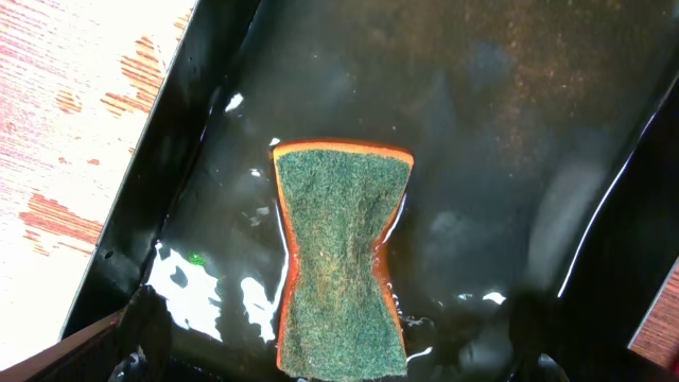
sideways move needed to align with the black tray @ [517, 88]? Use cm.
8 cm right, roughly.
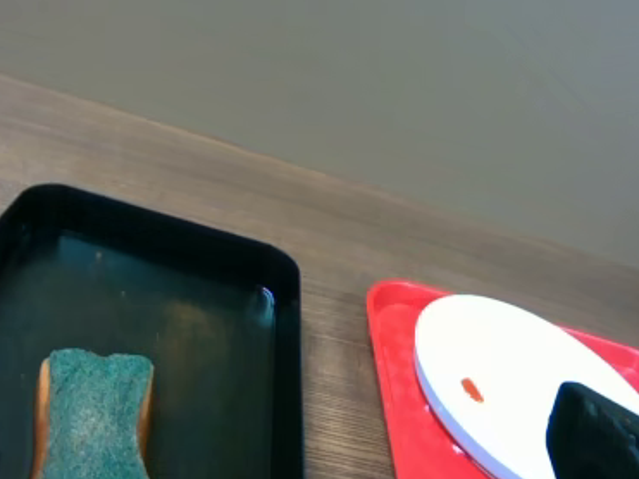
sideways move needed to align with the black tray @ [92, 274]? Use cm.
12 cm left, roughly.
